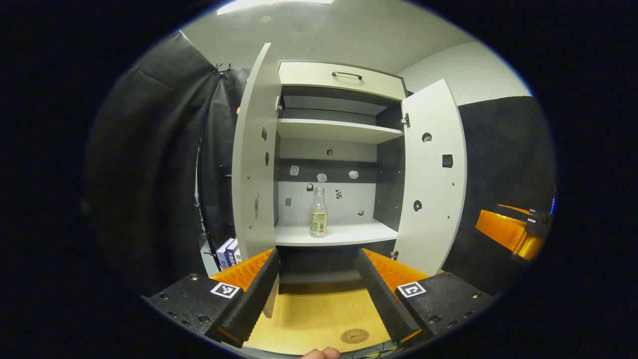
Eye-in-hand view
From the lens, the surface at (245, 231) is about 22.4 centimeters away.
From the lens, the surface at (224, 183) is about 74.5 centimeters away.
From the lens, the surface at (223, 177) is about 73.9 centimeters away.
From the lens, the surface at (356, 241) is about 51.3 centimeters away.
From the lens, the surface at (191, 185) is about 62.2 centimeters away.
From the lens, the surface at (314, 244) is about 49.8 centimeters away.
